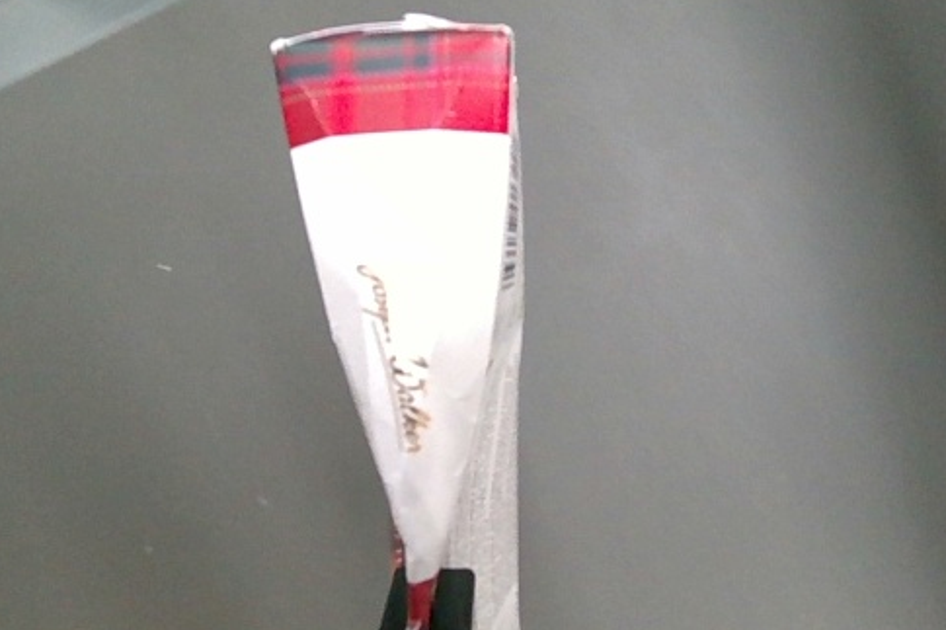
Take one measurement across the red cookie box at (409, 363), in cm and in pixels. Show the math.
True span ~ 10.6 cm
Edges: (391, 21), (423, 623)
Apparent span = sqrt((423 - 391)**2 + (623 - 21)**2) = 603 px
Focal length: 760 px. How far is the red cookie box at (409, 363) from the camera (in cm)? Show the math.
Distance = focal length * true span / apparent span = 760 * 10.6 / 603 = 13.4 cm
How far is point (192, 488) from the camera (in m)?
0.62
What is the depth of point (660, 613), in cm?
58.3
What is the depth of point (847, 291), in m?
0.54
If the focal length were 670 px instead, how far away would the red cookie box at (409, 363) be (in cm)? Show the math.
Distance = focal length * true span / apparent span = 670 * 10.6 / 603 = 11.8 cm
